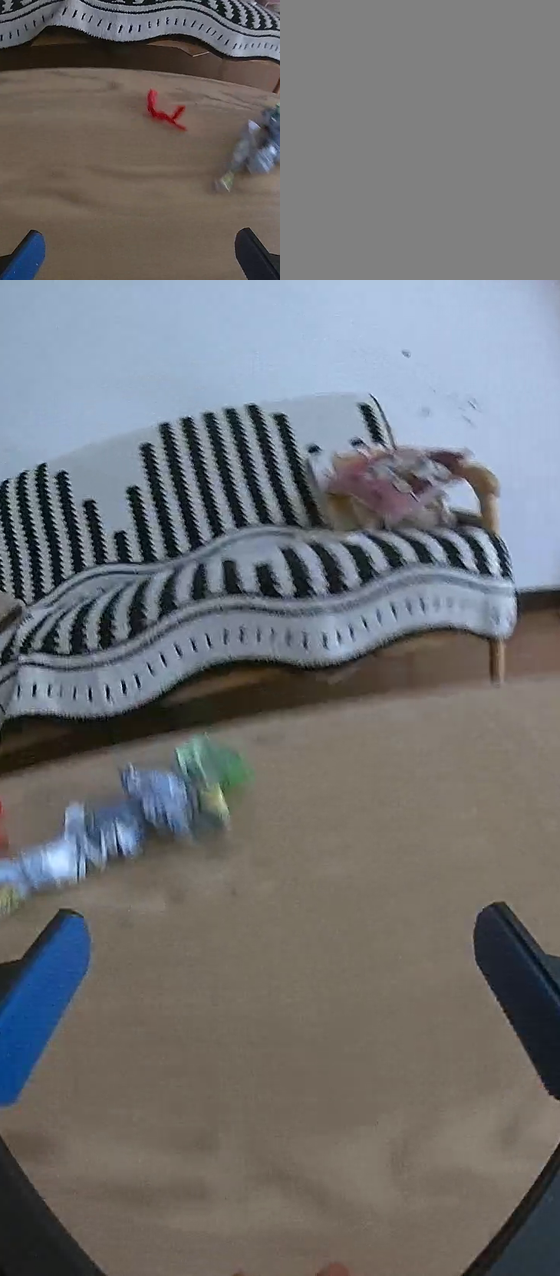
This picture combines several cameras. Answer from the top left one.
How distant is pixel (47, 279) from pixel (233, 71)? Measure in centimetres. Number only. 152.0
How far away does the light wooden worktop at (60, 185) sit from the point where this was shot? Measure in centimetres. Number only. 21.1
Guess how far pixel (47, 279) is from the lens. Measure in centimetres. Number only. 15.2
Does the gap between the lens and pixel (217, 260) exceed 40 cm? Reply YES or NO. NO
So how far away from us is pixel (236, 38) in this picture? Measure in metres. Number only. 0.780
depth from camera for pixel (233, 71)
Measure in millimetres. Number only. 1395
